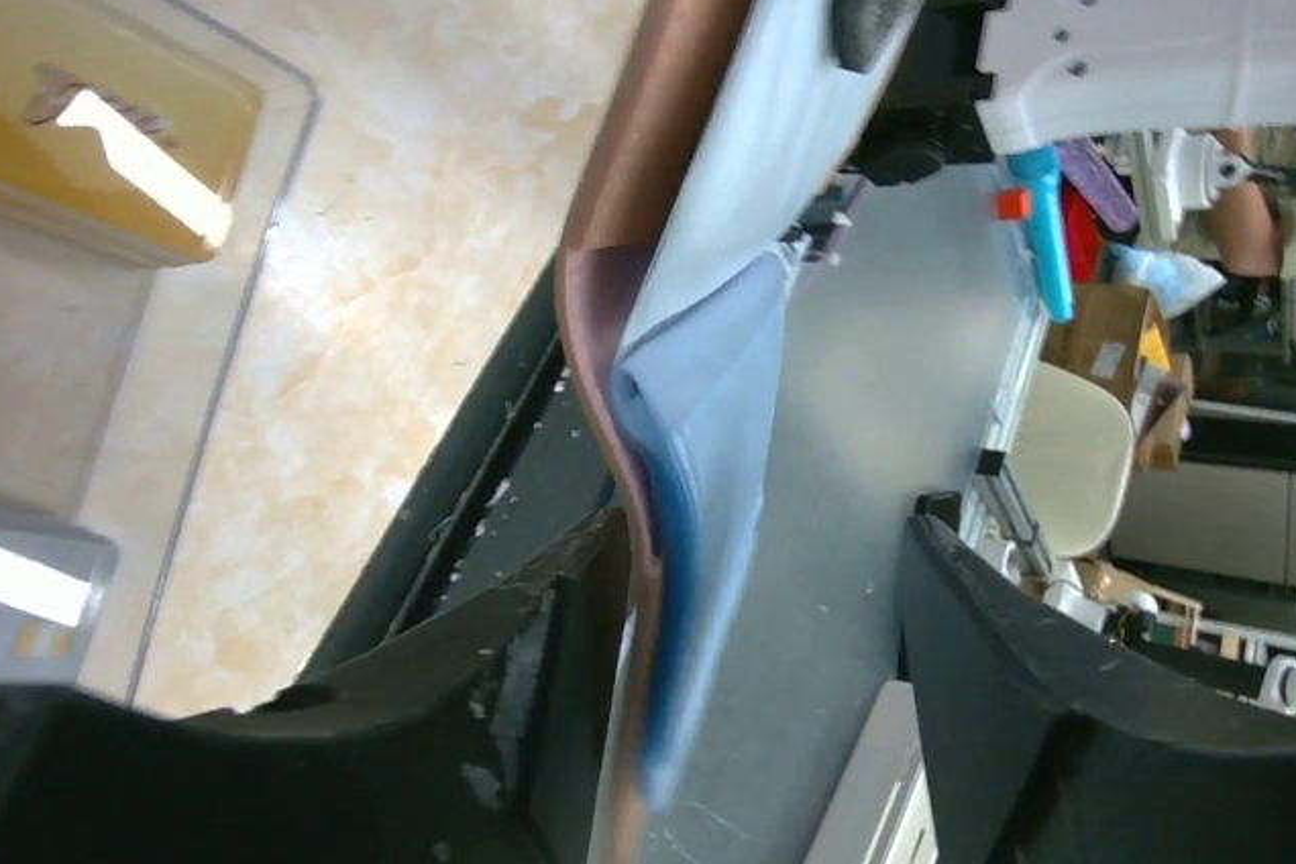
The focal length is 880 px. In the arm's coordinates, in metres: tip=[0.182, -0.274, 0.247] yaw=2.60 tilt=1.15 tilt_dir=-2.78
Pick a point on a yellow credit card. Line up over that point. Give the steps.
Yellow credit card: pixel (49, 106)
Going straight down, the gripper lands at: (170, 450)
Error right in the picture ≈ -0.043 m
Error up in the picture ≈ 0.092 m
Picture right, in the arm's axes = (cos(yaw), sin(yaw)) = (cos(2.60), sin(2.60)) = (-0.857, 0.516)
Picture up, in the arm's axes = (-sin(yaw), cos(yaw)) = (-0.516, -0.857)
Move = error right × picture right + error up × picture up = -0.043 × (-0.857, 0.516) + 0.092 × (-0.516, -0.857) = (-0.011, -0.101) m
Goal = tip + move = (0.182, -0.274) + (-0.011, -0.101) = (0.171, -0.375) m
Length of the move = √((-0.011)² + (-0.101)²) = 0.102 m
Lined up before the move (within 0.02 m)? 0.102 ≥ 0.02, so no
